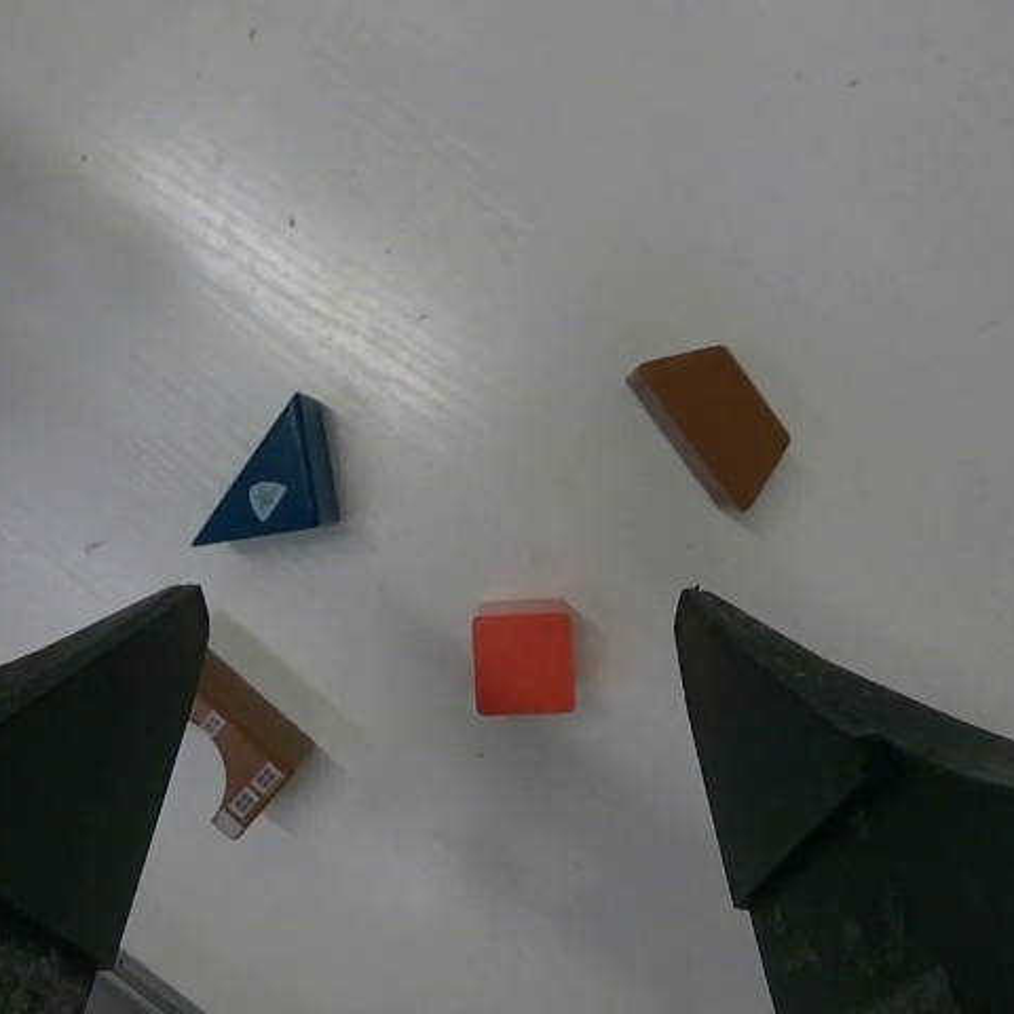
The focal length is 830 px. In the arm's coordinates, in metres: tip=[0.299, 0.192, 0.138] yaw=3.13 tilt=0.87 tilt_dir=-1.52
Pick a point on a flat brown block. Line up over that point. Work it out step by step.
Flat brown block: pixel (708, 427)
Going straight down, the gripper lands at: (479, 558)
Offset right in the image ≈ 0.068 m
Offset up in the image ≈ 0.040 m
Image right, in the arm's axes = (cos(yaw), sin(yaw)) = (cos(3.13), sin(3.13)) = (-1.000, 0.012)
Image up, in the arm's axes = (-sin(yaw), cos(yaw)) = (-0.012, -1.000)
Move = offset right · image right + offset up · image up = 0.068 · (-1.000, 0.012) + 0.040 · (-0.012, -1.000) = (-0.068, -0.039) m
Goal = tip + move = (0.299, 0.192) + (-0.068, -0.039) = (0.231, 0.153) m
Length of the move = √((-0.068)² + (-0.039)²) = 0.078 m
Lined up to begin with (within 0.02 m)? 0.078 ≥ 0.02, so no
